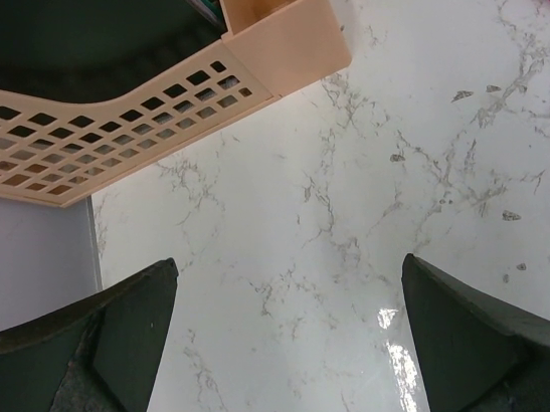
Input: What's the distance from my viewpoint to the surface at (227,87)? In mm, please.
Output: 307 mm.
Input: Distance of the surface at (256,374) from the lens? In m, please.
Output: 0.302 m.
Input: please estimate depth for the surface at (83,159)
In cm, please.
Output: 34.4 cm.
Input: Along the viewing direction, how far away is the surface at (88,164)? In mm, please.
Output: 351 mm.
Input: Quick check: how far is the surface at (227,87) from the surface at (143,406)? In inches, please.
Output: 9.6 in.
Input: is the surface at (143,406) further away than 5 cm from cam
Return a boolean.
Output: True
